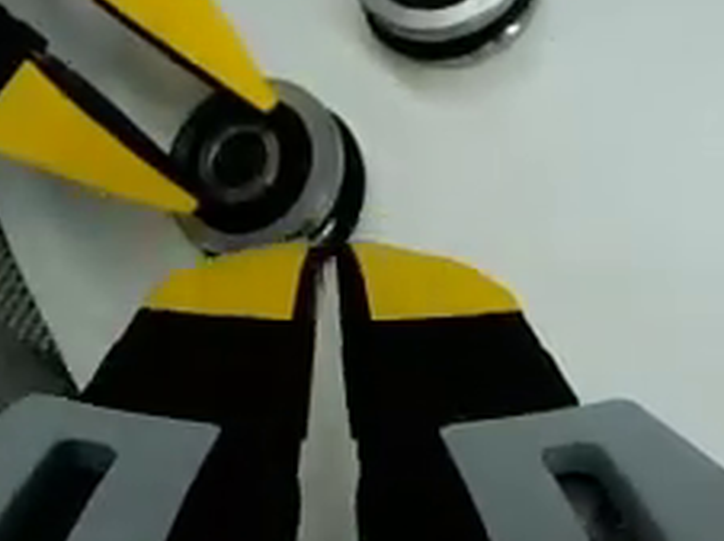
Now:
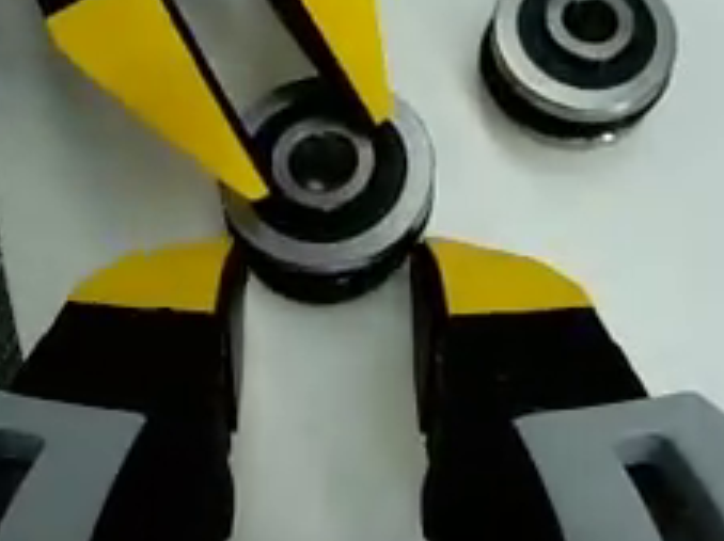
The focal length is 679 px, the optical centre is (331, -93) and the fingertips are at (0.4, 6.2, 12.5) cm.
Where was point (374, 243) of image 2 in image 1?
[303, 213]
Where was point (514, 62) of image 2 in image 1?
[381, 7]
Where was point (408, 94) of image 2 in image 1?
[290, 73]
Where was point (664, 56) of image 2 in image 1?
out of view
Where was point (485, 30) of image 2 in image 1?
out of view
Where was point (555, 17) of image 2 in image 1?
out of view
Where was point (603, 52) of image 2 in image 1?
out of view
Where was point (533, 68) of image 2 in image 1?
[398, 7]
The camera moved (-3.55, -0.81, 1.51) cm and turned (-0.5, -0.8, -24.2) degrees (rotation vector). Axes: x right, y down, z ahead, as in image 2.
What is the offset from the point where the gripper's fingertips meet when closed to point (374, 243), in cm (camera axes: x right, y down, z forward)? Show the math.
Same point in image 1: (303, 213)
Lens distortion: too large to triangulate
Depth: about 11.3 cm
Right of the camera: about 0.8 cm
Down from the camera: about 6.2 cm
Offset = (right, down, depth) - fingertips = (0.8, 6.2, 11.3) - (0.4, 6.2, 12.5) = (0.4, 0.0, -1.2) cm
Between the fingers? yes
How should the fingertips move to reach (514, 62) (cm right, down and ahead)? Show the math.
Same point in image 1: (381, 7)
Lens distortion: small
Without the rotation = (381, 7) rotated by (0.5, 0.8, 24.2) degrees = (346, 15)
Shift in x = 346 - 514 = -168 px
Pixels from centre = 346 - 331 = 15 px
Depth = (focal length * move right - pixels from centre * move ahead) / shift = (679 * (-3.55) - 15 * 1.51) / (-168) = (-2410.45 - 22.65) / (-168) = -2433.1 / (-168) = 14.5 cm
Right of the camera: about 4.1 cm
Down from the camera: about 3.5 cm
Offset = (right, down, depth) - fingertips = (4.1, 3.5, 14.5) - (0.4, 6.2, 12.5) = (3.7, -2.7, 2.0) cm
Between the fingers? no
